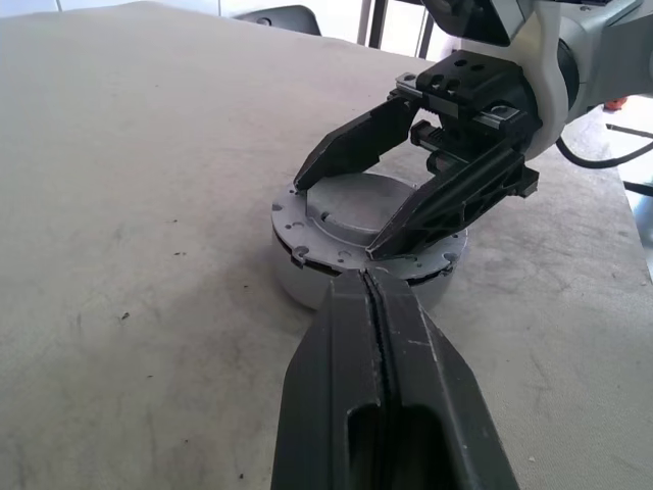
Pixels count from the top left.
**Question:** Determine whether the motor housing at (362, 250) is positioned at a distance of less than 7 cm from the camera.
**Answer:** no

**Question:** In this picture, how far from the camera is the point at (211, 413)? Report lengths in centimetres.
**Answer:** 13.2 cm

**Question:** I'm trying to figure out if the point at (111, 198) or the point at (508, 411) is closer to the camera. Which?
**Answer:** the point at (508, 411)

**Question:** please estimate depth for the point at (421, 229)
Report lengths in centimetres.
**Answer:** 15.3 cm

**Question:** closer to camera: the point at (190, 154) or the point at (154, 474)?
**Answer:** the point at (154, 474)

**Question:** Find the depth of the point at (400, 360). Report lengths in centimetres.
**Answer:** 6.2 cm

